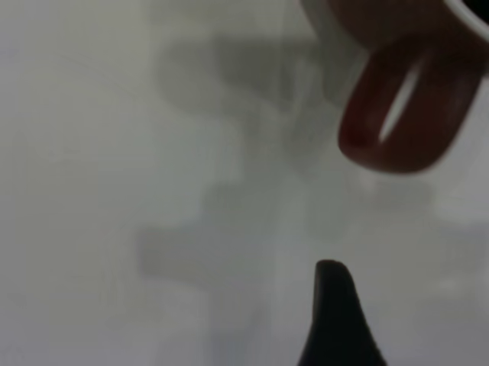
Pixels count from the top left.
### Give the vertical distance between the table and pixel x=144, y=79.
~0.0 cm

